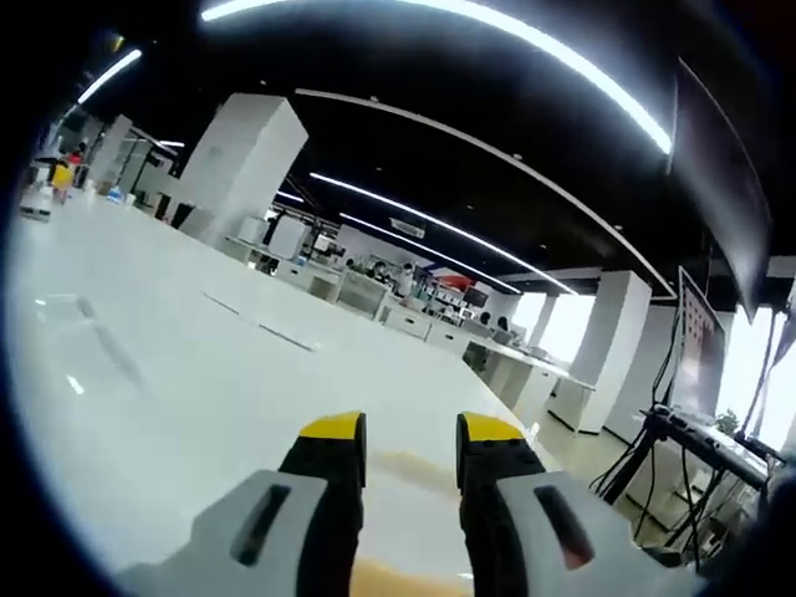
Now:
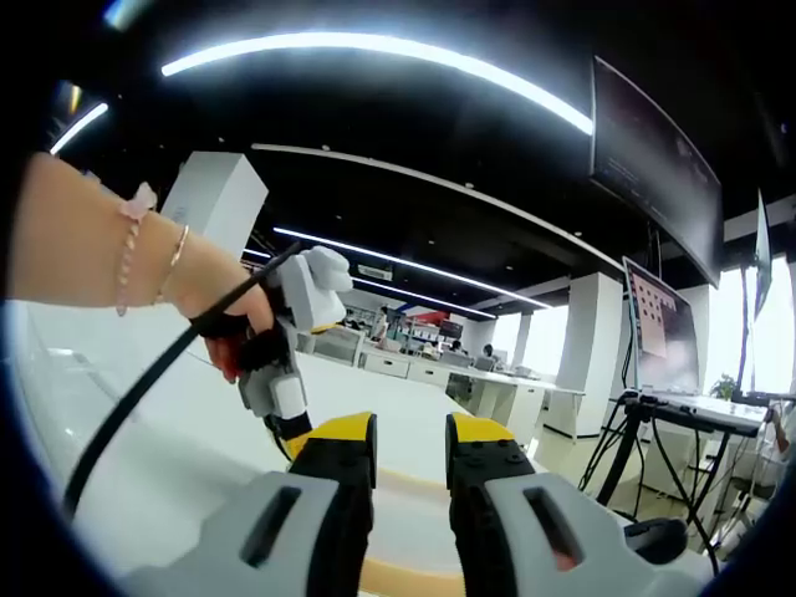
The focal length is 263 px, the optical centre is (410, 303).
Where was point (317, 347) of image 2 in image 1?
[341, 296]
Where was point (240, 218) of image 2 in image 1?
[276, 161]
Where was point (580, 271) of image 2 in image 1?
[612, 265]
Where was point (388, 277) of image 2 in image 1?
[420, 235]
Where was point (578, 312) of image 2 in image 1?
[604, 306]
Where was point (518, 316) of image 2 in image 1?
[543, 296]
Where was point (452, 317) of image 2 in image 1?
[478, 285]
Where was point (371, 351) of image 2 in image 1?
[394, 307]
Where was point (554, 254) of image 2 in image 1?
[591, 242]
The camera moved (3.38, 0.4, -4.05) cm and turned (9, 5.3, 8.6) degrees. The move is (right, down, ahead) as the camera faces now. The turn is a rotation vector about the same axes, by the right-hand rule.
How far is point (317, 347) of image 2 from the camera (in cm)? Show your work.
In image 1: (341, 296)
Lens distortion: small
Corrected for the turn = (341, 296) rotated by (-9, -5.3, -8.6) degrees = (316, 351)
Disparity in y = 351 - 347 = 4 px, too small to triangulate
Depth ≈ 221.4 cm
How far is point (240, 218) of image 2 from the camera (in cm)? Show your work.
In image 1: (276, 161)
Lens distortion: too large to triangulate
Depth ≈ 291.8 cm
